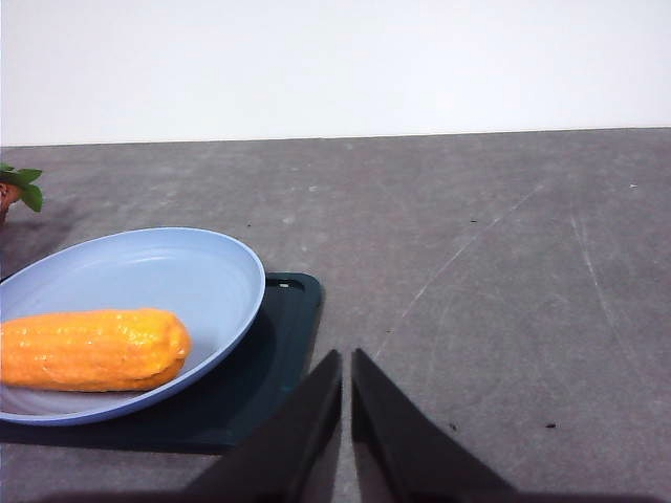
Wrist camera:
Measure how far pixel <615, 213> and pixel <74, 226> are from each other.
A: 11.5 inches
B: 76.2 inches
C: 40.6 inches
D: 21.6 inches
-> D
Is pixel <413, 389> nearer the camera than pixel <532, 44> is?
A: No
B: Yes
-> B
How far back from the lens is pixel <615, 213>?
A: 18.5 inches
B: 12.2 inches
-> A
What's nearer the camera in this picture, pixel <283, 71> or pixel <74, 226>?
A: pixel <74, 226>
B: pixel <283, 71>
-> A
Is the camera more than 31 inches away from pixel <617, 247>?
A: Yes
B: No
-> B
